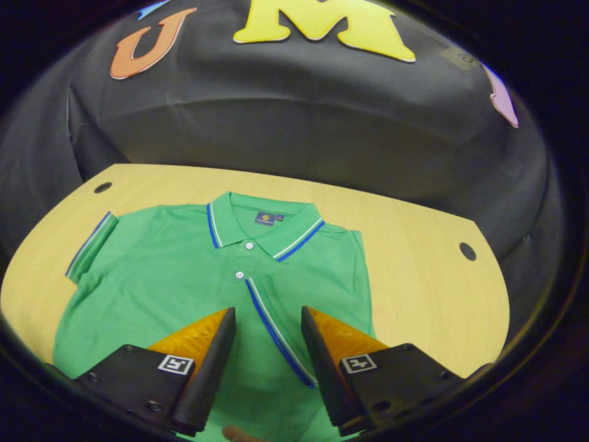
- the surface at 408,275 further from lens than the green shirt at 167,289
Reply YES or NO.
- YES
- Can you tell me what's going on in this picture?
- A wide-angle camera looks past two gripper jaws at a green polo shirt spread on a light wood table, with a dark backdrop decorated with colorful letters behind it.
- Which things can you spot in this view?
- Green polo shirt, light wood table, gripper jaws, dark backdrop, colorful letters
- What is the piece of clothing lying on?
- The green polo shirt is lying on a light wood tabletop.
